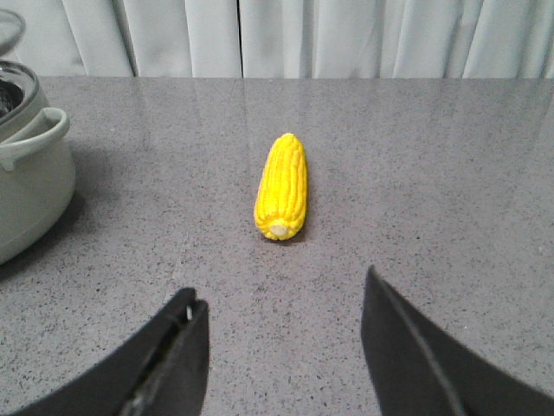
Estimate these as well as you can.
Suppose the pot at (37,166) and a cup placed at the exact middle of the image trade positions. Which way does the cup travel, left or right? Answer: left
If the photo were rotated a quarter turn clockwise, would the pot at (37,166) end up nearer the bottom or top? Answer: top
